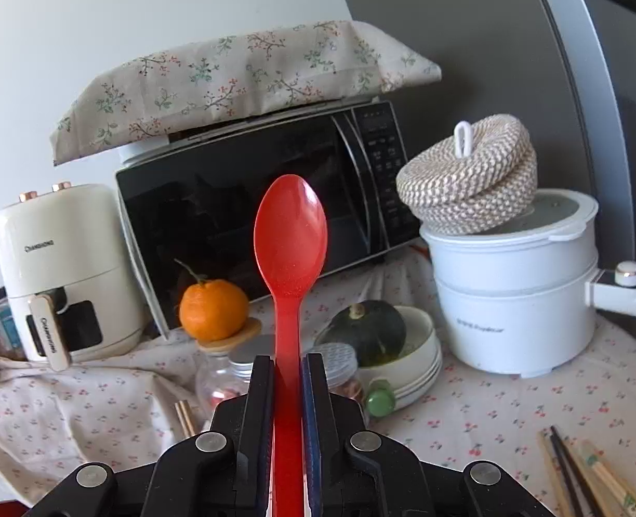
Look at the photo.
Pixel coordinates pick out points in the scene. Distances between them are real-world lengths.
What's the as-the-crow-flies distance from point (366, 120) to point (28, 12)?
87.8 centimetres.
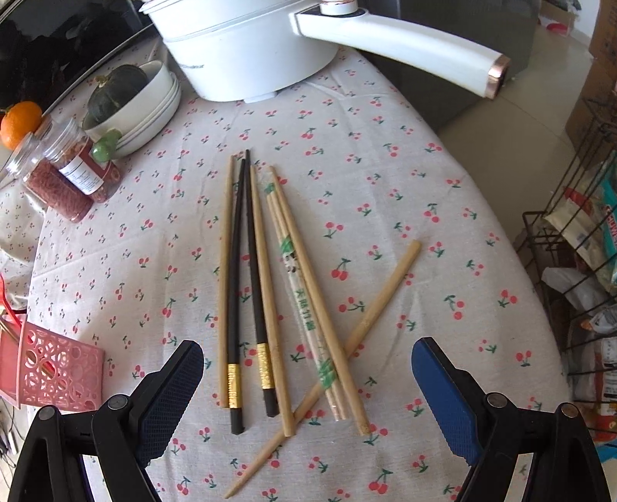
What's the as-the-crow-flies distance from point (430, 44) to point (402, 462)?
29.8 centimetres.
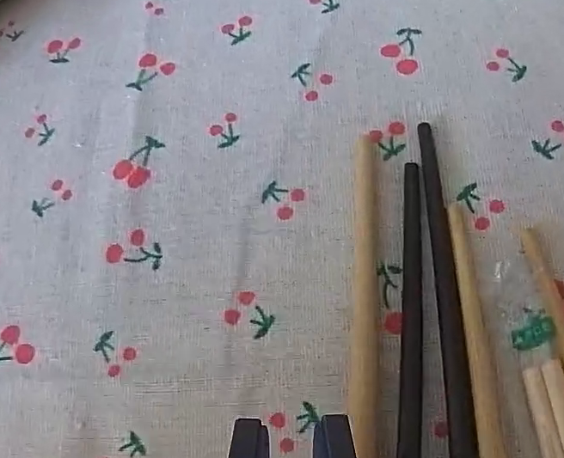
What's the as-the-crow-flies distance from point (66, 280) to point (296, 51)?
9.9 centimetres.
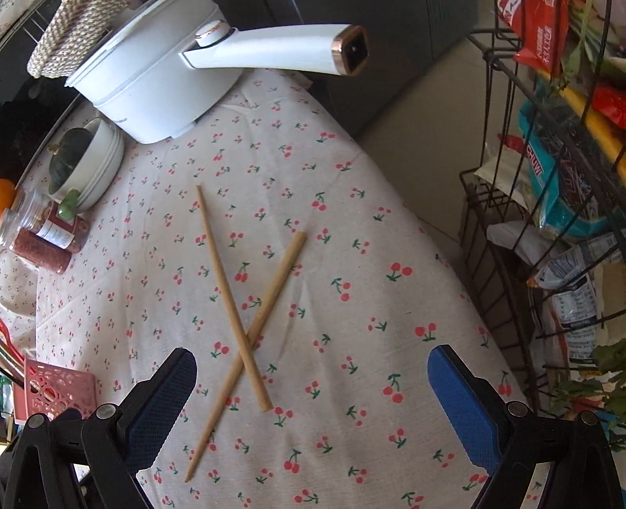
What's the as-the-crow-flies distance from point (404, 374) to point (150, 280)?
25.9 centimetres.
